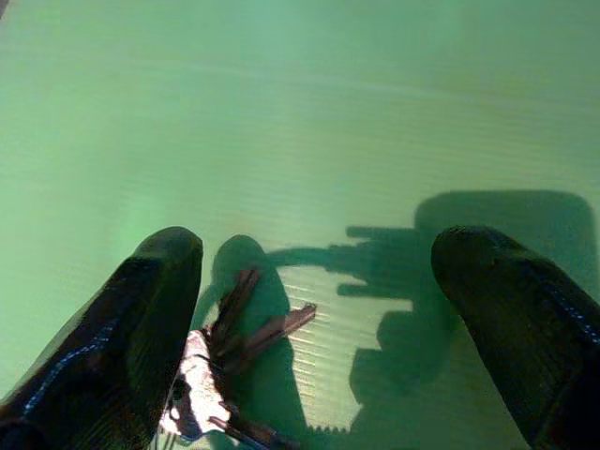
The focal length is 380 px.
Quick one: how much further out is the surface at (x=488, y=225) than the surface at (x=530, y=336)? 41 millimetres
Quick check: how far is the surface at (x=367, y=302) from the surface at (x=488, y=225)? 42 millimetres
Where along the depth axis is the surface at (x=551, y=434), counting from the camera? 68 millimetres
